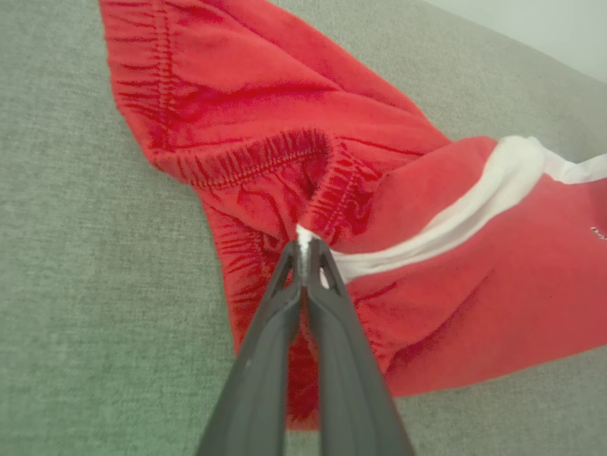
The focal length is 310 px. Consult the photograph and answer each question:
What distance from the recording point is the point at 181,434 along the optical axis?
95 millimetres

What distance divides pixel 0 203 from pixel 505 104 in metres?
0.298

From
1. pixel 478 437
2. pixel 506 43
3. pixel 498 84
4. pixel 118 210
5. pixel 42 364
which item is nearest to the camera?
pixel 42 364

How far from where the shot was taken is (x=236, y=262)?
117mm

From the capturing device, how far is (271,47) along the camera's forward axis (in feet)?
0.449

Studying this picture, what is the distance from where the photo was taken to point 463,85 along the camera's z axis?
0.220 meters

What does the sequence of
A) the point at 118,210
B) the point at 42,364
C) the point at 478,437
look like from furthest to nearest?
1. the point at 478,437
2. the point at 118,210
3. the point at 42,364

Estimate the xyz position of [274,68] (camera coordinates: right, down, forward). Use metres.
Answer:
(-0.013, -0.069, 0.135)

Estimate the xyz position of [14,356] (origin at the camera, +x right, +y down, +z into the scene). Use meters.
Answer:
(-0.088, 0.039, 0.087)

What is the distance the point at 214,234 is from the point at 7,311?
6.9 cm

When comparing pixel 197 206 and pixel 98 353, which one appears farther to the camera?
pixel 197 206

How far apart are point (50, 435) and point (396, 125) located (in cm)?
17.6

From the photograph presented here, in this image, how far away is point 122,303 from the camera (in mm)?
101

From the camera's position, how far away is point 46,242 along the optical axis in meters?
0.100

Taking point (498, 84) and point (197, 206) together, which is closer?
point (197, 206)

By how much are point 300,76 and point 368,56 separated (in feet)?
0.259

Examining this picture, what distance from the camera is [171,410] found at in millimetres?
96

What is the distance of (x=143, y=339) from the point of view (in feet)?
0.328

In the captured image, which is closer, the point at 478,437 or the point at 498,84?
the point at 478,437

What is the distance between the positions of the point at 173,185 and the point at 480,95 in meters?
0.219

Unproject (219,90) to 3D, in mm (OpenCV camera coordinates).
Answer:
(-35, -57, 129)

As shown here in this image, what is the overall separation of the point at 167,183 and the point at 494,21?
54.4cm

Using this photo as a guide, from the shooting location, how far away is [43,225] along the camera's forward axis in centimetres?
10.1
